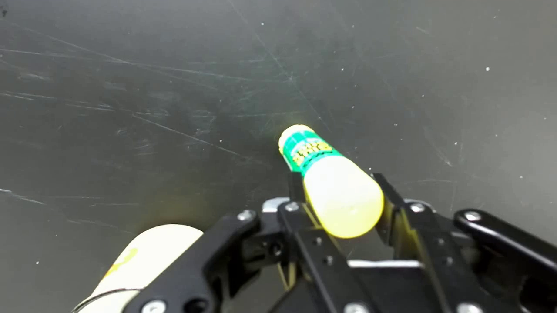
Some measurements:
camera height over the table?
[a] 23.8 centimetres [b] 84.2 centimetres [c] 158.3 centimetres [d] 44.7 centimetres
[a] 23.8 centimetres
